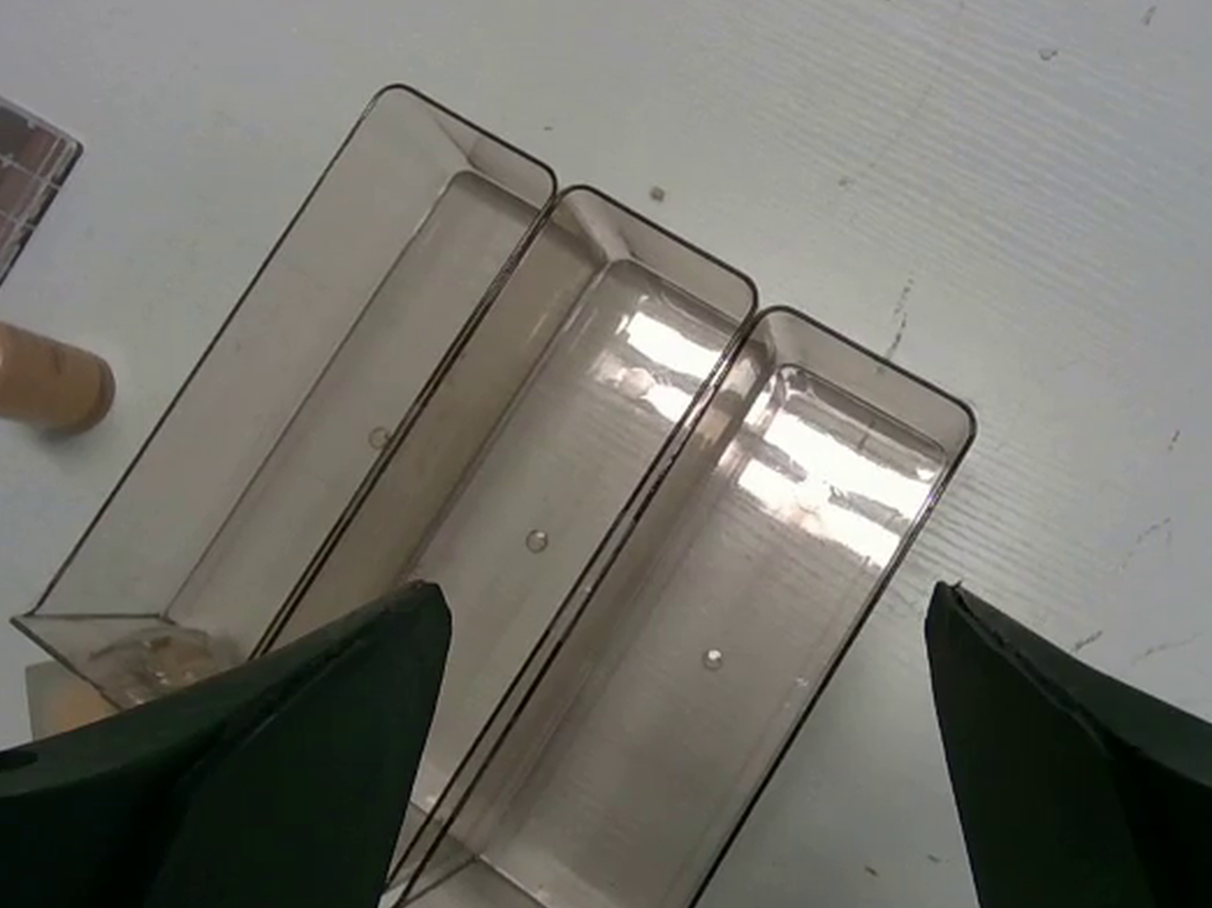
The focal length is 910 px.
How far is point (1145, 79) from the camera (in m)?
0.341
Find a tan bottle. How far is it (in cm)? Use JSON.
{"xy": [52, 385], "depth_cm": 35.3}
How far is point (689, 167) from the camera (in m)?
0.360
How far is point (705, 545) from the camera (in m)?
0.341
